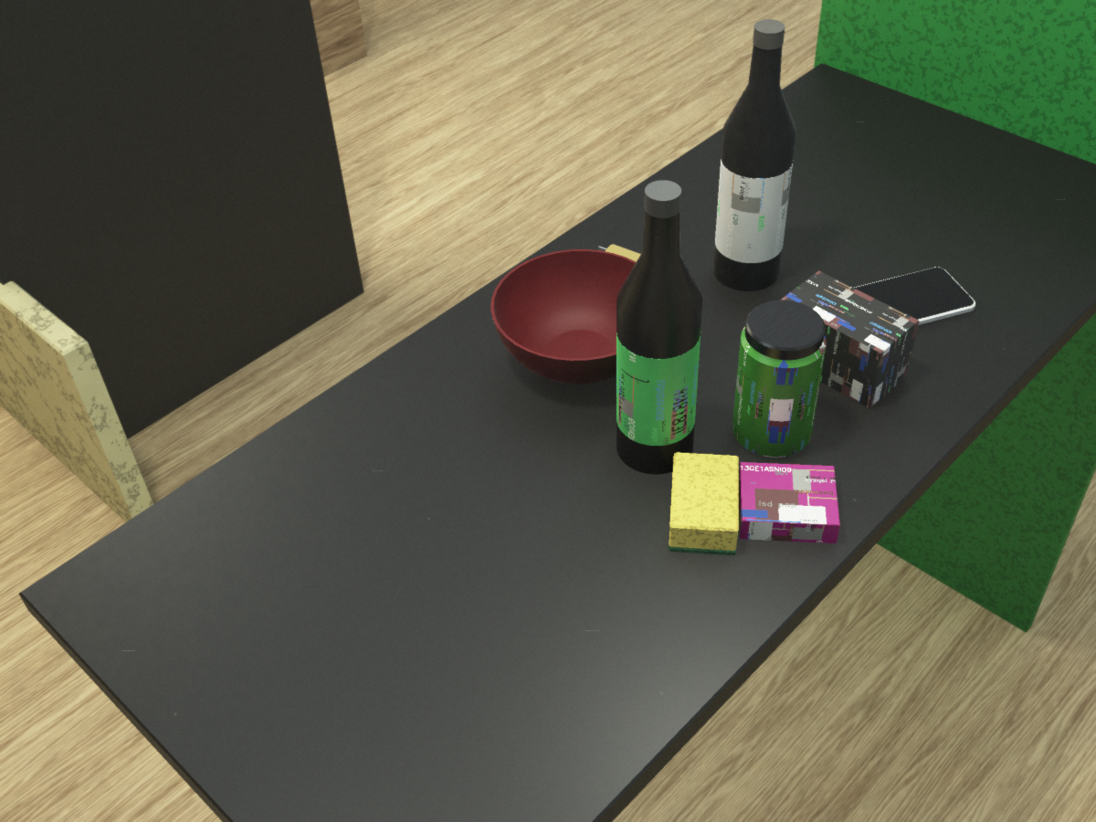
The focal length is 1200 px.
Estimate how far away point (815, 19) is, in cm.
369.9
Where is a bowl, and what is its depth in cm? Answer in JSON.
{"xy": [563, 313], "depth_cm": 132.3}
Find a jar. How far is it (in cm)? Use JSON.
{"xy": [778, 378], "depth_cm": 109.4}
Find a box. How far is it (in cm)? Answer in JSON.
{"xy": [858, 338], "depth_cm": 117.8}
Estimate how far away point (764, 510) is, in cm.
109.0
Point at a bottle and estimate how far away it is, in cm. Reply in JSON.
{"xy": [755, 172], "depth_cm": 125.0}
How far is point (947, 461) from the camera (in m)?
1.179
